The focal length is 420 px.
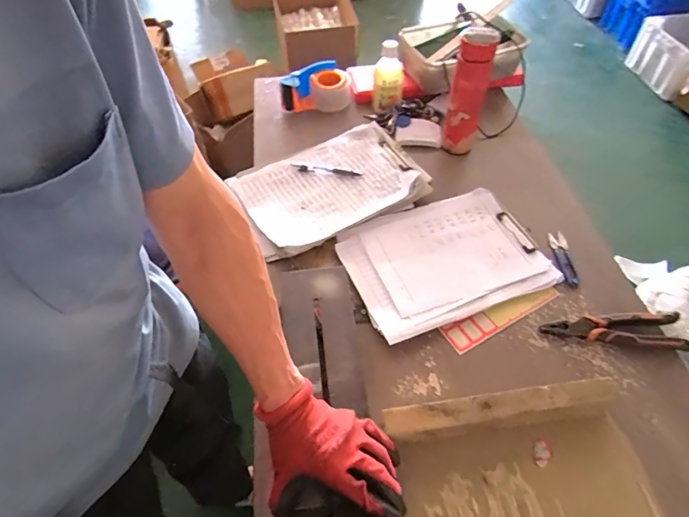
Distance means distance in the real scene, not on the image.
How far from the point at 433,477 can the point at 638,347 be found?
1.080ft

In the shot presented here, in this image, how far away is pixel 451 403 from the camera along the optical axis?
49.7 centimetres

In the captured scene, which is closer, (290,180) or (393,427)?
(393,427)

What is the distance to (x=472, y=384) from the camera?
0.566 m

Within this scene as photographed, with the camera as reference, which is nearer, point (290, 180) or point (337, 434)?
point (337, 434)

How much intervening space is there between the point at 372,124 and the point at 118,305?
681 mm

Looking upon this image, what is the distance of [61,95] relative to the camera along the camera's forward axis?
0.699 ft

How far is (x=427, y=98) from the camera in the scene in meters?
0.932

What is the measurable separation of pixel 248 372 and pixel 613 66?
223.5 centimetres

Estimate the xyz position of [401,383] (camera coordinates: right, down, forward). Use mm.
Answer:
(78, 171, 572)

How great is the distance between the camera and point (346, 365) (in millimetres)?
541

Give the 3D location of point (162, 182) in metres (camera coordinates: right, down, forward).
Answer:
(-0.136, -0.057, 0.316)

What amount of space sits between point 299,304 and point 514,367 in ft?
1.024

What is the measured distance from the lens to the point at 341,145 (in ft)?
2.688

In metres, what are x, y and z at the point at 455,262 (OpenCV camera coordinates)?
(0.177, 0.007, 0.668)

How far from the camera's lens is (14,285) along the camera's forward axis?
0.219 metres

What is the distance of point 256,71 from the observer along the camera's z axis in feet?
6.194

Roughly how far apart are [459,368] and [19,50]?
55.5 cm

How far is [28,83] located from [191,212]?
0.159 meters

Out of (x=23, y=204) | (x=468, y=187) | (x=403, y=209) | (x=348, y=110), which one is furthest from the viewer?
(x=348, y=110)

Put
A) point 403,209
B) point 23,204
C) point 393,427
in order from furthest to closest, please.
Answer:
point 403,209
point 393,427
point 23,204

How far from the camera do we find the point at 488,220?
72.2 centimetres

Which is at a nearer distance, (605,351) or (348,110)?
(605,351)
